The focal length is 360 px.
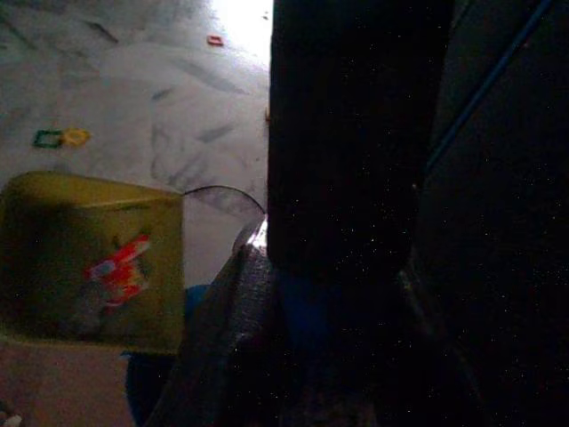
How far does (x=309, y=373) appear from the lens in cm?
6.8

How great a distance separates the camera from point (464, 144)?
0.49 meters

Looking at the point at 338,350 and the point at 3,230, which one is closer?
the point at 338,350

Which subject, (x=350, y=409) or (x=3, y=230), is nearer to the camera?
(x=350, y=409)

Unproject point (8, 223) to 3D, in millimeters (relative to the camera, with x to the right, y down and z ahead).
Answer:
(-333, 16, 434)

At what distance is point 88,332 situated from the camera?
1.614 feet

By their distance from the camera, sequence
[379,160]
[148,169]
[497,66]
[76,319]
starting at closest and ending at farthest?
[379,160], [497,66], [76,319], [148,169]

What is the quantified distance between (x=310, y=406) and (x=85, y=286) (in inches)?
20.91

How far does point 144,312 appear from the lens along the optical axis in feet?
1.75

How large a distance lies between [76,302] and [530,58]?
634 millimetres

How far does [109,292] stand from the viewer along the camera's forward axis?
1.709 feet

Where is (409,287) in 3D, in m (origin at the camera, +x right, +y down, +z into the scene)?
(0.023, 0.014, 0.066)

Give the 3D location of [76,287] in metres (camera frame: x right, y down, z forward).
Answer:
(-0.292, 0.108, 0.505)

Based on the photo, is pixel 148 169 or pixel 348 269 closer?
pixel 348 269

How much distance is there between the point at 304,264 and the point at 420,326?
2.3 centimetres

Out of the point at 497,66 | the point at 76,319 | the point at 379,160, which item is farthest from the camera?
the point at 76,319

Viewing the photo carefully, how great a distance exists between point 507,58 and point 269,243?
0.46m

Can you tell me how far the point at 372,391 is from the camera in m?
0.07

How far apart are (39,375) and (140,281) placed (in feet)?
1.18

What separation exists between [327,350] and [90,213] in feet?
1.85

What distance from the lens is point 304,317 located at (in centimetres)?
6.5

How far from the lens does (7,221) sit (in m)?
0.43

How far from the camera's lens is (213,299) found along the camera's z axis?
6.5 centimetres
